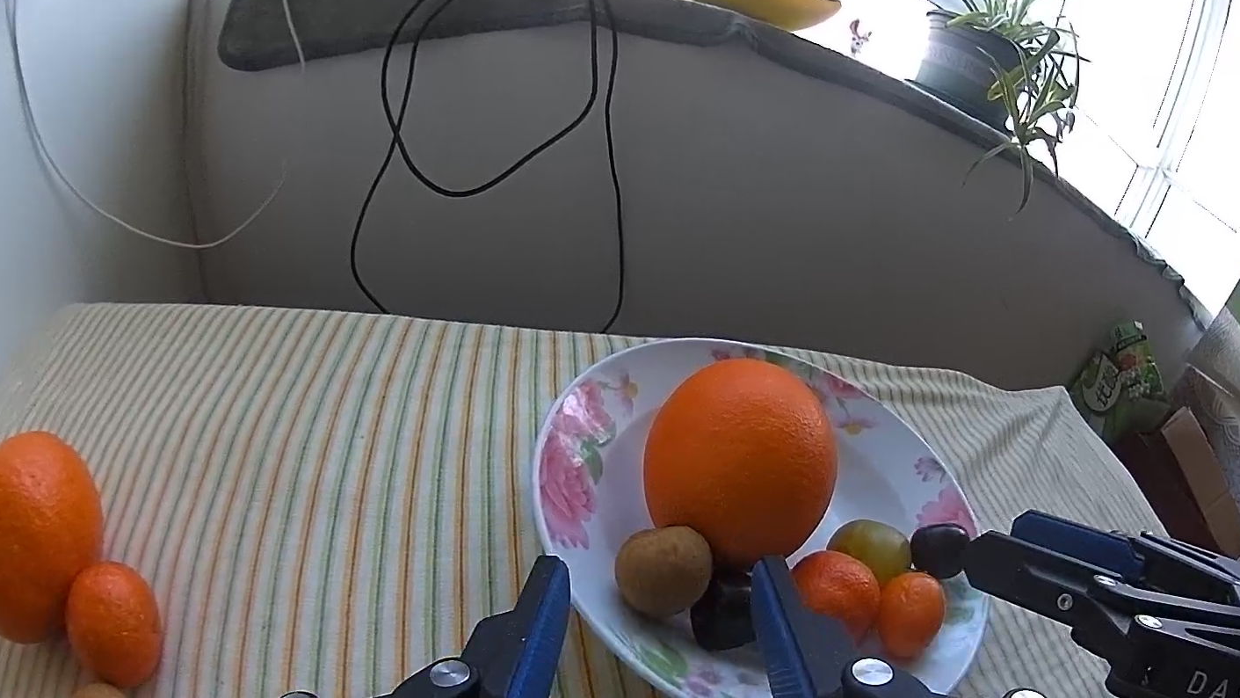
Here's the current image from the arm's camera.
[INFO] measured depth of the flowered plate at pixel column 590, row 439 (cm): 19
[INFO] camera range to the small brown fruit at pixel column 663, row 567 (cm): 14
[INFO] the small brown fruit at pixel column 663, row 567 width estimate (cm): 3
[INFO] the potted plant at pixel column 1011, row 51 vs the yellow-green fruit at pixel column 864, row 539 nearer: yellow-green fruit
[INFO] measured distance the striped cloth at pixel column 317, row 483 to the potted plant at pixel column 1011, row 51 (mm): 593
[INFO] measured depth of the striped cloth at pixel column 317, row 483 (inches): 7
